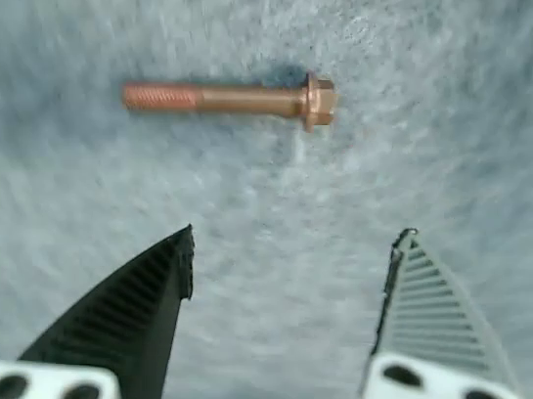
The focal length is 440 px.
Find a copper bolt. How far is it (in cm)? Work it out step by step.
Pixel: (226, 98)
Edges: (123, 102), (335, 102)
Size in pixels = 335 − 123 = 212 px
True size ≈ 7.3 cm
Distance = focal length × true size / size in pixels = 440 × 7.3 / 212 = 15.2 cm
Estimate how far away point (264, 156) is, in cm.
16.7
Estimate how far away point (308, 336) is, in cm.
19.7
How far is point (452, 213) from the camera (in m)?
0.17
